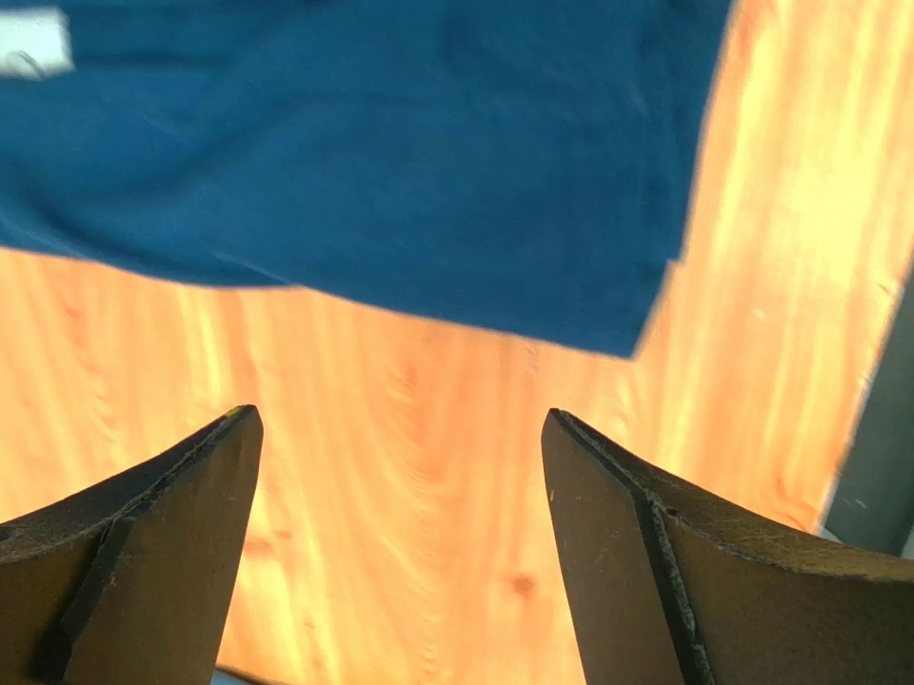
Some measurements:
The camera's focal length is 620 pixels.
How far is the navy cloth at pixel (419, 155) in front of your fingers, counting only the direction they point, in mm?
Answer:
126 mm
